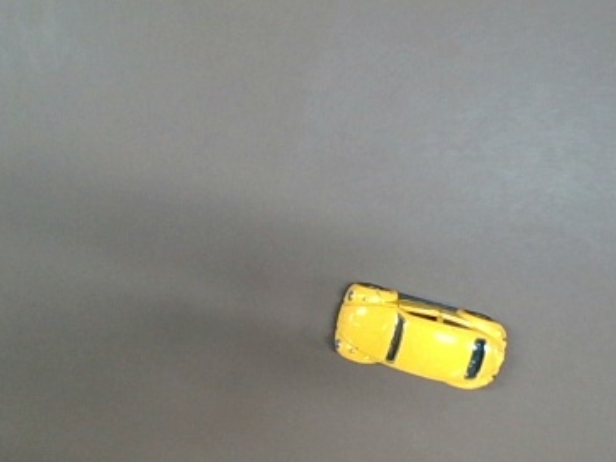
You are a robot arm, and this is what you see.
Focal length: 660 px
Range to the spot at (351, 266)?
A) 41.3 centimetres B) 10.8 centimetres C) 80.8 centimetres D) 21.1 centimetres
A) 41.3 centimetres
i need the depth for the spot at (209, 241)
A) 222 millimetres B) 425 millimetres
B) 425 millimetres
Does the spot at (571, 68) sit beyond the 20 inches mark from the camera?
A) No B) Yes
A) No
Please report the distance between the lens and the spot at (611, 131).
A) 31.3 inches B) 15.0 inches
B) 15.0 inches
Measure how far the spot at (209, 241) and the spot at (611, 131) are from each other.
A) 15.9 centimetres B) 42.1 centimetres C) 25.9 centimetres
C) 25.9 centimetres
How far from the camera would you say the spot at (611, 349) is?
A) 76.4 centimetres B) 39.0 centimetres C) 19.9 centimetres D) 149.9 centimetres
B) 39.0 centimetres
